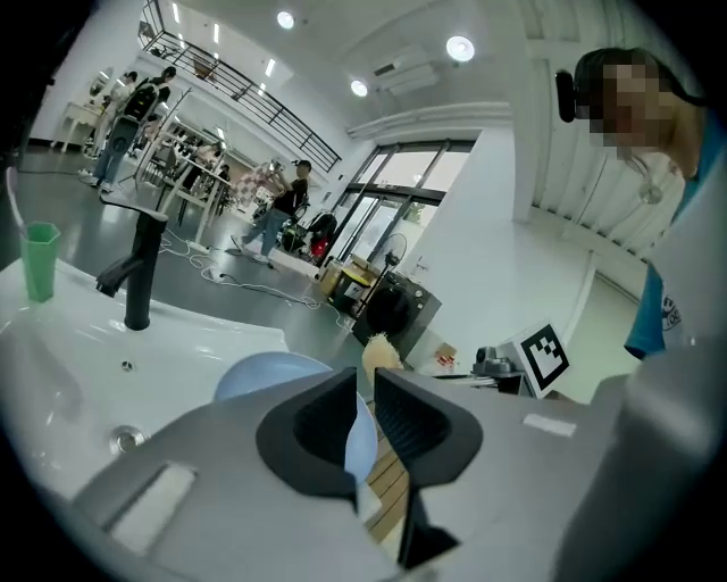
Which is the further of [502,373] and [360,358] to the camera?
[360,358]

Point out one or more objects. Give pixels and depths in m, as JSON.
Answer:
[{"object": "plate", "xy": [266, 374], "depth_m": 0.239}]

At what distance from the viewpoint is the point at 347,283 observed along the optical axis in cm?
229.6

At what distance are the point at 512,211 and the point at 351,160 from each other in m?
4.968

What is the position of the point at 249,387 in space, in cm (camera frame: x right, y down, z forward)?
(-17.0, 14.9, 20.4)

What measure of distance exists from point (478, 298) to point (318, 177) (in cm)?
574.5

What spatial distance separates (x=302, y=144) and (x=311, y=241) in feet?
10.996

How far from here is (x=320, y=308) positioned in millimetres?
2046

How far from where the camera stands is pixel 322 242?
13.406 ft

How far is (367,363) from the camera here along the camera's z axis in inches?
7.28

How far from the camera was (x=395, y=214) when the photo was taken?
3412 millimetres

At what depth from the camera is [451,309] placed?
2039 millimetres

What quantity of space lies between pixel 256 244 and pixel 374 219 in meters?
2.533

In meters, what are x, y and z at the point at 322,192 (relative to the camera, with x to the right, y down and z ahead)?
(-1.391, -3.044, 5.083)

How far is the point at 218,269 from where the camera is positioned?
50.17 inches

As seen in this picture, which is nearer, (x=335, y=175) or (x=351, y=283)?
(x=351, y=283)

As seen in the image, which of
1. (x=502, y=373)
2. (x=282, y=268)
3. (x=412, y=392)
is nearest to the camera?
(x=412, y=392)

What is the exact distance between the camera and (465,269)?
2.062 meters
